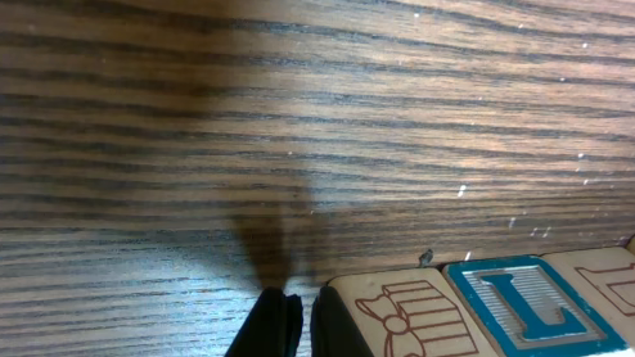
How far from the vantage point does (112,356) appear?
10.0cm

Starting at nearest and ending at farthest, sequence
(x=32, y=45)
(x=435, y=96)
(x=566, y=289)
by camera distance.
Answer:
(x=32, y=45)
(x=435, y=96)
(x=566, y=289)

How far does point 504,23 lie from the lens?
0.079 meters

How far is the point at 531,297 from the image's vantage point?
104mm

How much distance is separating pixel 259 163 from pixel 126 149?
0.080 feet

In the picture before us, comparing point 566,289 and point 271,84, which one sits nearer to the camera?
point 271,84

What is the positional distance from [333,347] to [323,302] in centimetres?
1.7

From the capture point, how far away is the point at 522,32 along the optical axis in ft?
0.264

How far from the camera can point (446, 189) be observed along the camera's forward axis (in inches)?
3.82

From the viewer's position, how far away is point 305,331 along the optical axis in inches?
4.40

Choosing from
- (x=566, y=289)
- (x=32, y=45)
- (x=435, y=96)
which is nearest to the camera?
(x=32, y=45)

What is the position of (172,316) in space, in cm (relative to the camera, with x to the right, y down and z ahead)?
(-3.4, 3.3, 9.7)

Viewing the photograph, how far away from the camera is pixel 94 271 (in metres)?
0.085

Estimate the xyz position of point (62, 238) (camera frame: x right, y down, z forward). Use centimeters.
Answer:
(-5.0, 1.2, 7.9)

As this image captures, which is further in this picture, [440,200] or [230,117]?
[440,200]

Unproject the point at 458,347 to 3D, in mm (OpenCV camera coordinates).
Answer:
(29, 35, 90)

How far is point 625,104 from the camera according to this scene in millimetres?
97

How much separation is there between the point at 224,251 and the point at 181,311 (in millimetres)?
20

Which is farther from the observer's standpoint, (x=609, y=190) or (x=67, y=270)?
(x=609, y=190)

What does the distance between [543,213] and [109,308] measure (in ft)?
0.353

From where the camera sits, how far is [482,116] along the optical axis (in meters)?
0.089
